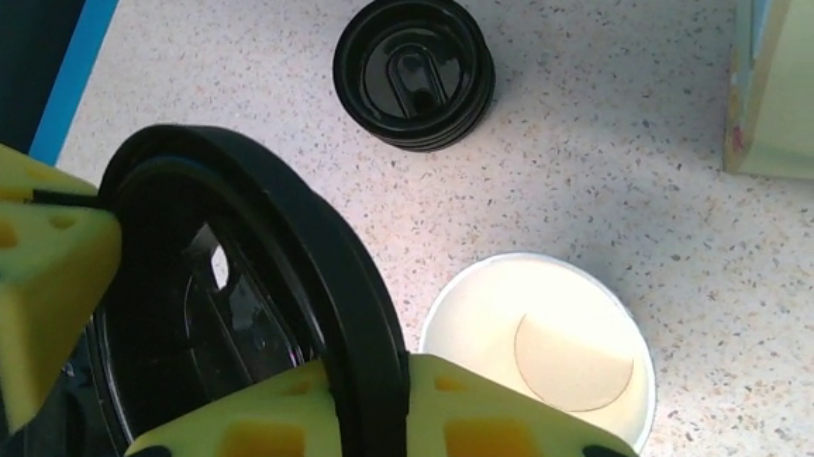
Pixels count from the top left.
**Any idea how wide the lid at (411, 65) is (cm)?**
9.6 centimetres

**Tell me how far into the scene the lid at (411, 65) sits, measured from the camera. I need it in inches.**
13.1 inches

